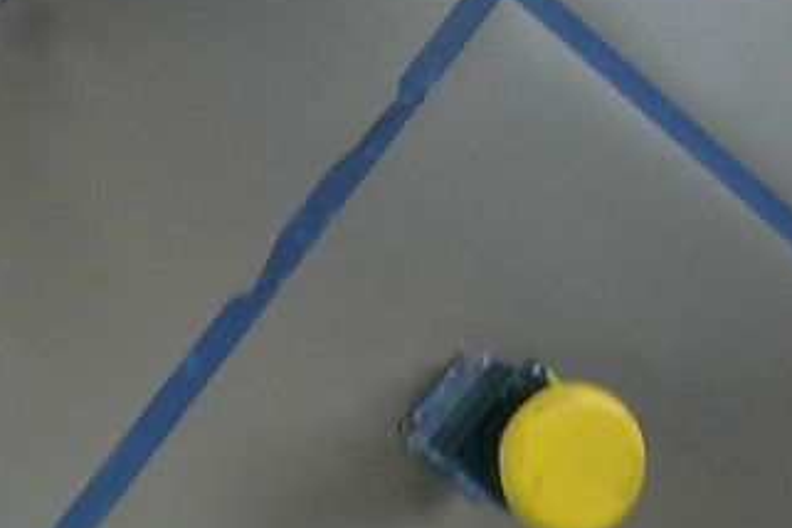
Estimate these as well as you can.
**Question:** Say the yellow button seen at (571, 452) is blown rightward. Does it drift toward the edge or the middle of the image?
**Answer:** the edge

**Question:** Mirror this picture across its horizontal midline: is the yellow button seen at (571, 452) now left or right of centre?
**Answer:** right

